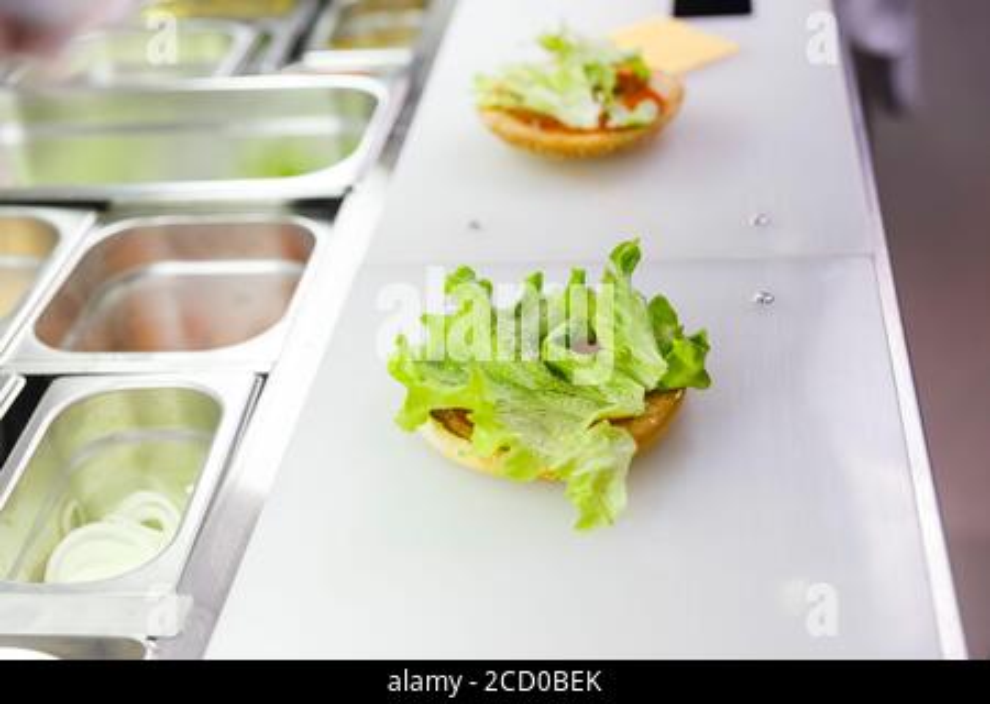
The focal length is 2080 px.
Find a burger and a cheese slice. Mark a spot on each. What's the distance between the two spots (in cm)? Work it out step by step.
Burger: at (551, 381), depth ≈ 85.4 cm
Cheese slice: at (674, 45), depth ≈ 123.9 cm
Difference across the image ≈ 21.3 cm
Depth difference = 123.9 - 85.4 = 38.5 cm
Distance = sqrt(difference across the image^2 + depth difference^2) = sqrt(21.3^2 + 38.5^2) = 44.0 cm
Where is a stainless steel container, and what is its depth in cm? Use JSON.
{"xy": [174, 295], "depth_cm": 116.6}
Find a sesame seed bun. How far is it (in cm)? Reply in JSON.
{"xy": [465, 456], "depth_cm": 85.6}
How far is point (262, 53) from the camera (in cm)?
135.2
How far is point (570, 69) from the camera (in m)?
1.079
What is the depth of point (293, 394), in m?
0.943
